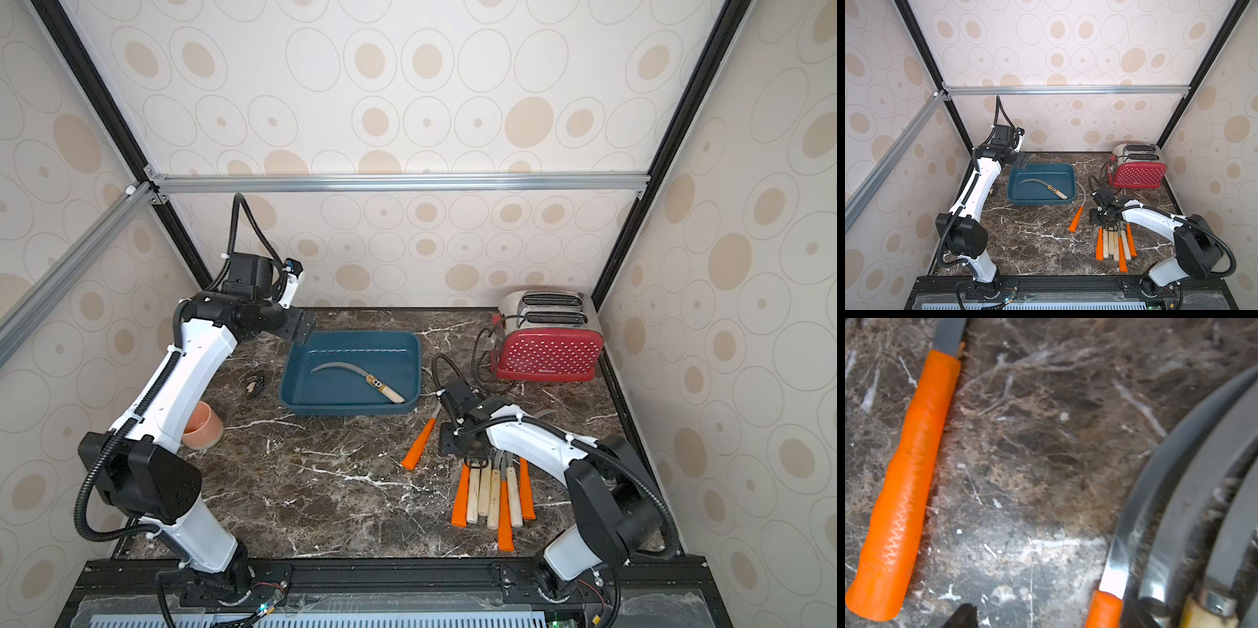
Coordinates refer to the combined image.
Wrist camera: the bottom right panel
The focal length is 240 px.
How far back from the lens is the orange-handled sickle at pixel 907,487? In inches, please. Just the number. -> 4.9
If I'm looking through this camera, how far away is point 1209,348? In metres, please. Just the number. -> 0.105
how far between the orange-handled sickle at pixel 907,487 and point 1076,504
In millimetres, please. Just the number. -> 87
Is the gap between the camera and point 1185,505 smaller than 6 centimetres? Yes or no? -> no
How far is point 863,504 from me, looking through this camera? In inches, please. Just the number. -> 5.8
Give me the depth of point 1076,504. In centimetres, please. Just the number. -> 12.6
